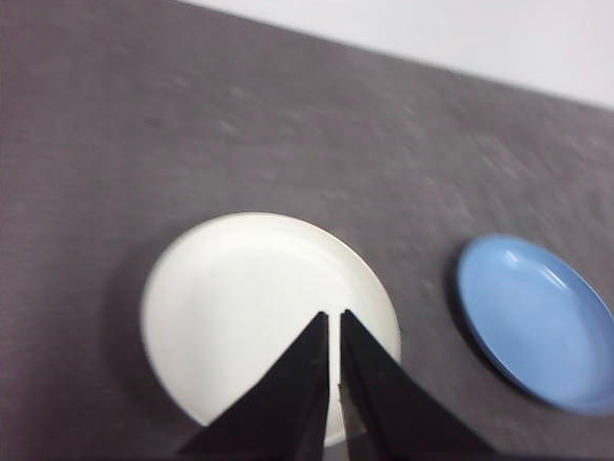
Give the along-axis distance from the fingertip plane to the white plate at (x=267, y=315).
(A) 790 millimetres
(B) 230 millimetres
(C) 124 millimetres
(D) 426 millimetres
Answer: (B)
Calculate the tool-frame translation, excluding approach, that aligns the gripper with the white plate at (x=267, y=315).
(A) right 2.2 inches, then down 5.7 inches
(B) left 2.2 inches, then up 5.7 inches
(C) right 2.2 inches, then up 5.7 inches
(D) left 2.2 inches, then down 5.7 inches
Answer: (D)
